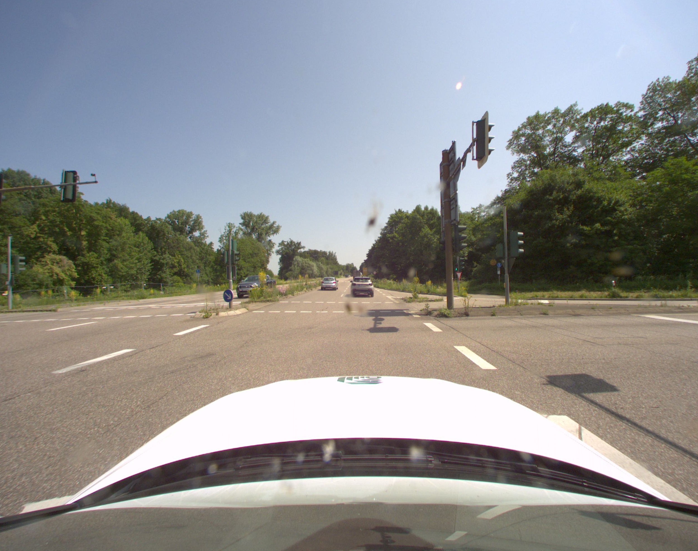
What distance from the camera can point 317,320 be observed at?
9.72 metres

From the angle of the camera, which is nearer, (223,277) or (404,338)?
(404,338)

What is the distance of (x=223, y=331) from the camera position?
315 inches

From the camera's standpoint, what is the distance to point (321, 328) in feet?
26.9

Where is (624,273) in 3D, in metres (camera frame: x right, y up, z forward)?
(23.95, 0.12, 22.84)

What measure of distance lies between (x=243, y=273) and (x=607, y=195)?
69.4 m

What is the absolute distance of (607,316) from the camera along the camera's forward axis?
9.19m

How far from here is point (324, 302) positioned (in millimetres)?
16330

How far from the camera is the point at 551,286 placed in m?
22.4

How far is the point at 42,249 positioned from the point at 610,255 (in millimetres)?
85943

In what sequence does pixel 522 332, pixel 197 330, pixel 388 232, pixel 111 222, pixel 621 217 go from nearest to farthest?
1. pixel 522 332
2. pixel 197 330
3. pixel 621 217
4. pixel 388 232
5. pixel 111 222

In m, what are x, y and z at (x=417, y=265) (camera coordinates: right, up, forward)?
(10.06, 1.47, 39.44)

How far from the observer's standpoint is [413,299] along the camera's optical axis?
637 inches

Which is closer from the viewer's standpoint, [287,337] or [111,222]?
[287,337]

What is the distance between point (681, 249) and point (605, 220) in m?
4.84

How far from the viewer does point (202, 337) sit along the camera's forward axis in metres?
7.23

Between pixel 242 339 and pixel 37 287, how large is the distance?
4907 cm

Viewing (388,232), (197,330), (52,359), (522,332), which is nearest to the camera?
(52,359)

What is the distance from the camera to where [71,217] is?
5031 centimetres

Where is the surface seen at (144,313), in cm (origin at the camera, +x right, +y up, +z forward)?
(-1041, -192, 1412)

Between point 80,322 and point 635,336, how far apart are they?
1865cm

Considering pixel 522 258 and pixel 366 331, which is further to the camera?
pixel 522 258

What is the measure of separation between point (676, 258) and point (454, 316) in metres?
23.3
